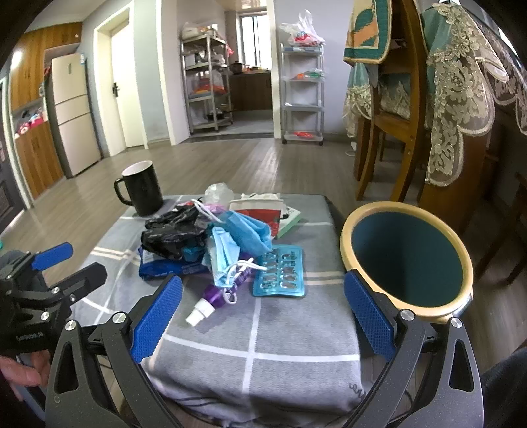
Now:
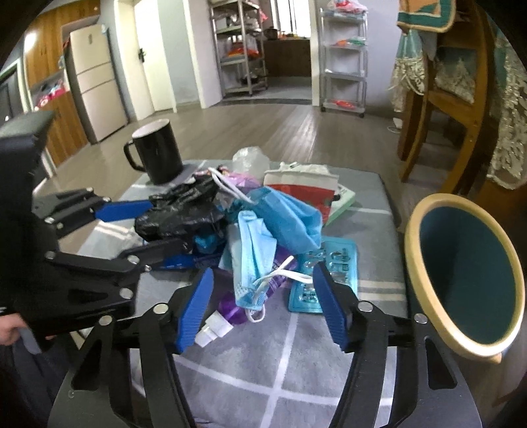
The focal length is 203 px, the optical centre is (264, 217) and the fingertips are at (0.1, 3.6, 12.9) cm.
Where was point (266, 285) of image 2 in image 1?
[236, 279]
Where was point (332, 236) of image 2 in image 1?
[284, 244]
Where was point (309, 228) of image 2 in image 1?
[262, 237]
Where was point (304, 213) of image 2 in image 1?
[258, 227]
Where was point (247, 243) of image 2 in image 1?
[220, 249]
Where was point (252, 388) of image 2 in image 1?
[233, 353]
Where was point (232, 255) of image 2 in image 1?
[211, 256]
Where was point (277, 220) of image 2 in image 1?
[239, 233]
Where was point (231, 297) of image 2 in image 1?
[212, 287]
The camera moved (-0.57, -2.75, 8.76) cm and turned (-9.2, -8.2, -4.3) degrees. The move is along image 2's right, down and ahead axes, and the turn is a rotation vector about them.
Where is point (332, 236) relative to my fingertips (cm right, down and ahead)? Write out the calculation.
Match in image 1: (284, 244)
Lens distortion: small
Corrected for the turn = (284, 244) rotated by (9.2, 8.2, 4.3) degrees = (313, 214)
Shift in y = 214 − 236 = -22 px
Pixels from centre = 214 − 217 = -3 px
Depth = (focal length × move down − pixels from centre × move ahead) / shift = (203 × (-2.75) − (-3) × 8.76) / (-22) = (-558.25 − (-26.28)) / (-22) = -531.97 / (-22) = 24.2 cm
Right of the camera ≈ 8.4 cm
Down from the camera ≈ 2.4 cm
Offset = (right, down, depth) − fingertips = (8.4, 2.4, 24.2) − (0.1, 3.6, 12.9) = (8.3, -1.2, 11.3) cm
Between the fingers? no
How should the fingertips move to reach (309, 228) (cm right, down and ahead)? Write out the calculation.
Match in image 1: (262, 237)
Lens distortion: small
Corrected for the turn = (262, 237) rotated by (9.2, 8.2, 4.3) degrees = (291, 205)
Shift in y = 205 − 228 = -23 px
Pixels from centre = 205 − 217 = -12 px
Depth = (focal length × move down − pixels from centre × move ahead) / shift = (203 × (-2.75) − (-12) × 8.76) / (-23) = (-558.25 − (-105.12)) / (-23) = -453.13 / (-23) = 19.7 cm
Right of the camera = (x − centre x) × depth / focal length = (309 − 264) × 19.7 / 203 = 4.4 cm
Down from the camera = (y − centre y) × depth / focal length = (228 − 217) × 19.7 / 203 = 1.1 cm
Offset = (right, down, depth) − fingertips = (4.4, 1.1, 19.7) − (0.1, 3.6, 12.9) = (4.3, -2.5, 6.8) cm
Between the fingers? no
